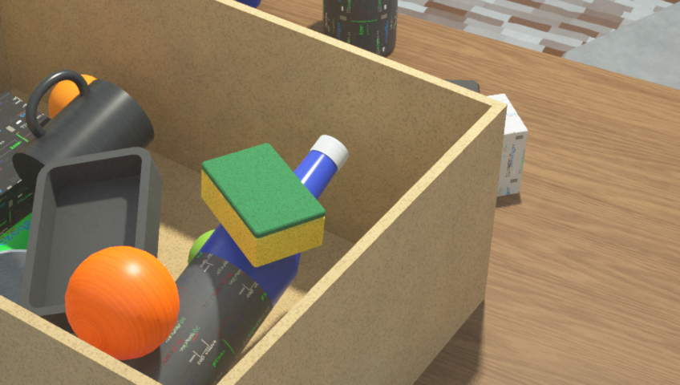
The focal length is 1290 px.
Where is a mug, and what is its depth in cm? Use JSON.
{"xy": [80, 125], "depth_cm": 114.7}
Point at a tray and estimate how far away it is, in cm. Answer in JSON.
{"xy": [87, 220], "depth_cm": 108.0}
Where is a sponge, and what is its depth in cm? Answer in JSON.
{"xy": [262, 204], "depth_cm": 98.8}
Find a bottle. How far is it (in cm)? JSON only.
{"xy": [229, 293], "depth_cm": 99.7}
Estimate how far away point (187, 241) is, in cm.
123.7
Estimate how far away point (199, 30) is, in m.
1.199
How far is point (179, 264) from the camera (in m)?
1.213
